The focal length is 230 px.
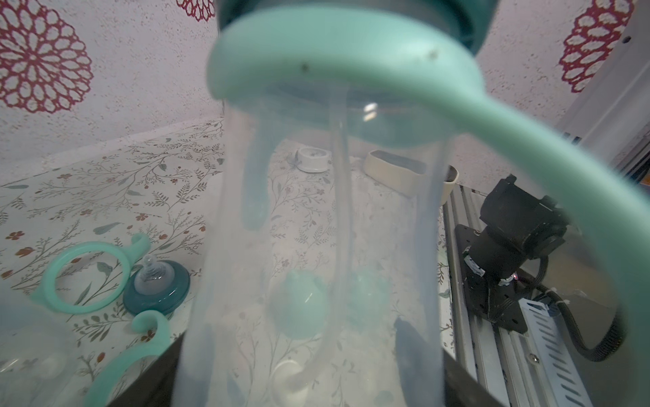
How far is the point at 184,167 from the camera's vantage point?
19.18 inches

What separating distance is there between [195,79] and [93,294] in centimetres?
61.0

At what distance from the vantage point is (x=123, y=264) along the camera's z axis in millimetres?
274

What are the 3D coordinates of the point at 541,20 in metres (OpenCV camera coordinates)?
(0.436, -0.316, 0.425)

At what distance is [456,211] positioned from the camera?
19.65 inches

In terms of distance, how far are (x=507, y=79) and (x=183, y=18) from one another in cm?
77.8

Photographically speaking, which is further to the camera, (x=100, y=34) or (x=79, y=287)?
(x=100, y=34)

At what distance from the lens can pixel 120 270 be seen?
0.940 feet

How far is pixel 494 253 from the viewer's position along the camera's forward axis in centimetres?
33.2

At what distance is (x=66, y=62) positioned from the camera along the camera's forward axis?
0.424 metres

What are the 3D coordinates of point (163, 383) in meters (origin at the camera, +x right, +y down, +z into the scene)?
(-0.041, 0.048, 0.063)

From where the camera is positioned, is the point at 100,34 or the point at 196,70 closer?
the point at 100,34

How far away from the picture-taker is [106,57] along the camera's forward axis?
0.474m

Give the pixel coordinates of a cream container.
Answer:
[398,173]

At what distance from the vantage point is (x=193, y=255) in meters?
0.323

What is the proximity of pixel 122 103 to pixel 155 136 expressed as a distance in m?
0.089

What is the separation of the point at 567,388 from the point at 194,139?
2.483 ft

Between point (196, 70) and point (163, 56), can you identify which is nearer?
point (163, 56)
